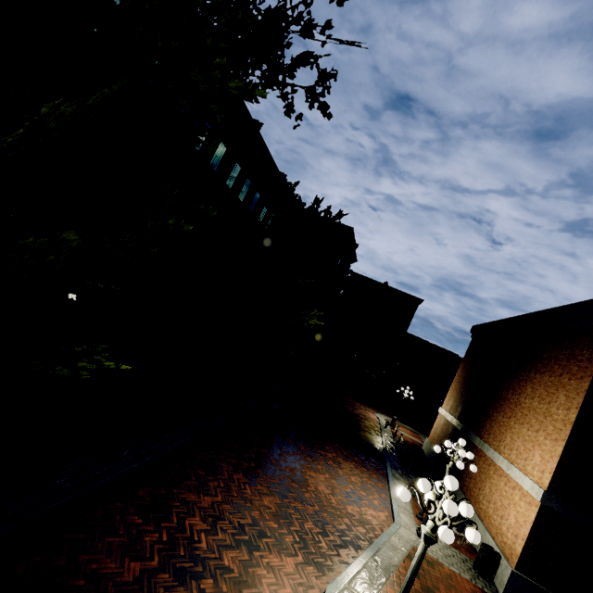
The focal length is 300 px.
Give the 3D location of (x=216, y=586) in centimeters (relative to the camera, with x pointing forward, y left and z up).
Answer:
(566, 153, -554)

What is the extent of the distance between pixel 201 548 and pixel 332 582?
312 centimetres

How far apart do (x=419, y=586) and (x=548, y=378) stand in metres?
9.13

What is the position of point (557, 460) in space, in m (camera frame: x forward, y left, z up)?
(9.65, -8.49, -5.35)

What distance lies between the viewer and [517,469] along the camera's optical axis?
1118cm

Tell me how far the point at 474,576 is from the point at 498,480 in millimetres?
3937

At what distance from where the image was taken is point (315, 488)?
10617 mm

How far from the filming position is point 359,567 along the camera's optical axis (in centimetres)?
763

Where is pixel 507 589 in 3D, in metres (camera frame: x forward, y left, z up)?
(9.29, -6.60, -9.19)

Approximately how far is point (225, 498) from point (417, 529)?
7.33 m

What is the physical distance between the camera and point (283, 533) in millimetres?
7812

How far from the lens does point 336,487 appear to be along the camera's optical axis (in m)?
11.4

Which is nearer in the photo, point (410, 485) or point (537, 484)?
point (410, 485)

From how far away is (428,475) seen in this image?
17.2 metres

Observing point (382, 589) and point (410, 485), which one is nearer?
point (410, 485)

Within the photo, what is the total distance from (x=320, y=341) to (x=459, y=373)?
17690mm

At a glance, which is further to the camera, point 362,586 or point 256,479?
point 256,479

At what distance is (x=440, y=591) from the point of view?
27.0 ft

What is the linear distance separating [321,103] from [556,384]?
1309 cm

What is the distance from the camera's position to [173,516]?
6.74 metres

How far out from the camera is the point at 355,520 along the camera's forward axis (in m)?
9.87

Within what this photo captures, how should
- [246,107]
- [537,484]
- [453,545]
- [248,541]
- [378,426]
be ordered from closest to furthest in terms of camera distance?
[248,541]
[537,484]
[453,545]
[246,107]
[378,426]

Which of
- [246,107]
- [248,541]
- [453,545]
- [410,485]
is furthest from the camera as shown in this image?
[246,107]
